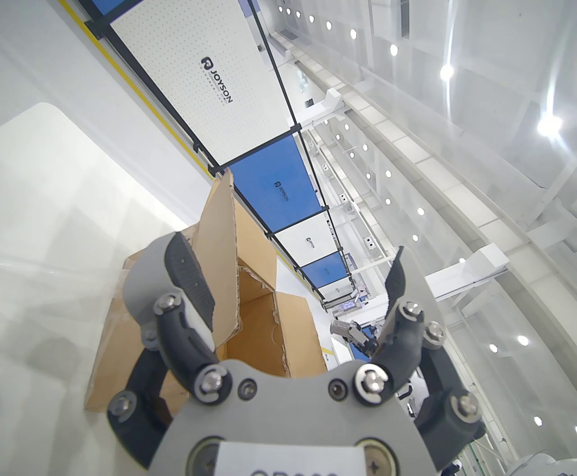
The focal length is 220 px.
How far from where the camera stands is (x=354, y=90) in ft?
34.848

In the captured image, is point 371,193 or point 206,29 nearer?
point 206,29

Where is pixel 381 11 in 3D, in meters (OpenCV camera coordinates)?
(3.424, -8.912, 7.739)

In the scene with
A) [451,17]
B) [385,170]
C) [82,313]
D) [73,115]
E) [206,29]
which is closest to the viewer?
[82,313]

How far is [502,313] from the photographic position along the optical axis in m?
6.347

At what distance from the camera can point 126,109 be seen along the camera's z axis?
1.486 metres

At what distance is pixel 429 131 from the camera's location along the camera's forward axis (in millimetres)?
8418

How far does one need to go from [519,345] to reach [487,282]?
2.226 m

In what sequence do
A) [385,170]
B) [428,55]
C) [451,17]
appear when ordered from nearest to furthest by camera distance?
[451,17], [428,55], [385,170]

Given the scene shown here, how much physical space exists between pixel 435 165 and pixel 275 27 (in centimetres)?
1151.6

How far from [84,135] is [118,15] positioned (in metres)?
1.930

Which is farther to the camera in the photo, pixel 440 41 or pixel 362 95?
pixel 362 95

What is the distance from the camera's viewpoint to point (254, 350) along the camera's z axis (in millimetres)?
508

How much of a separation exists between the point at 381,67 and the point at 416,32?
6.679 ft

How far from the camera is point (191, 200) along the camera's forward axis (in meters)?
1.877

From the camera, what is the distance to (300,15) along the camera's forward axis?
11.124 meters

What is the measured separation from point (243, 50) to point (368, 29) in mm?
10316

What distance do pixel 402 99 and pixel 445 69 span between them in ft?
6.903

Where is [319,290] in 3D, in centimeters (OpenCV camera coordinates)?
(74.0, 149.0, 606.9)

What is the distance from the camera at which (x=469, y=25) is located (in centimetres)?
552.9

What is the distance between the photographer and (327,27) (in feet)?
33.567

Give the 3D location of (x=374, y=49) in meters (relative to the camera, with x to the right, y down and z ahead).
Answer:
(3.482, -8.173, 8.850)

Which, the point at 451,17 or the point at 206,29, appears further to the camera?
the point at 451,17
